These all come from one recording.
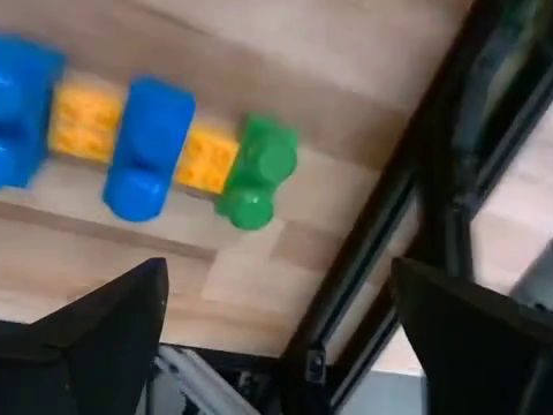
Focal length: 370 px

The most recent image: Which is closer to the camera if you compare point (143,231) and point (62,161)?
point (62,161)

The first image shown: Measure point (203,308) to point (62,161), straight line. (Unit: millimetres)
151 millimetres

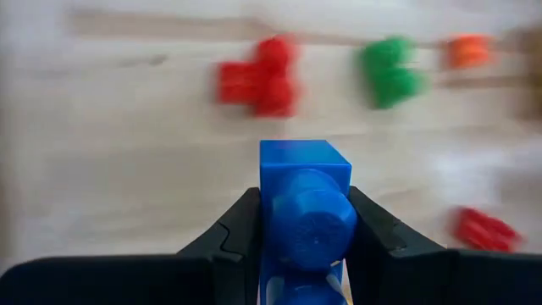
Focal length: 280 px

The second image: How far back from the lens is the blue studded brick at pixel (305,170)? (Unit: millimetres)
89 millimetres

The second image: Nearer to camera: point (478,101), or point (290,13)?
point (290,13)

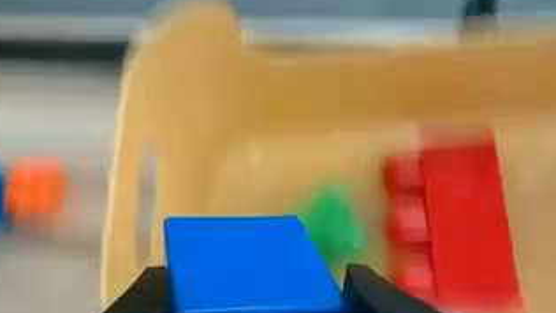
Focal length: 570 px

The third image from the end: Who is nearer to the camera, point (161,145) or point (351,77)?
point (161,145)

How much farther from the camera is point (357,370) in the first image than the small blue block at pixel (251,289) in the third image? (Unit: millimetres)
223 millimetres

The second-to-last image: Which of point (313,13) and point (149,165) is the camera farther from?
point (313,13)

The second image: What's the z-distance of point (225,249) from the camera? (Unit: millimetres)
61 millimetres

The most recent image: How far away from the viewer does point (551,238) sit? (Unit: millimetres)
315 millimetres

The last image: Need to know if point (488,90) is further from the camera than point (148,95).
yes

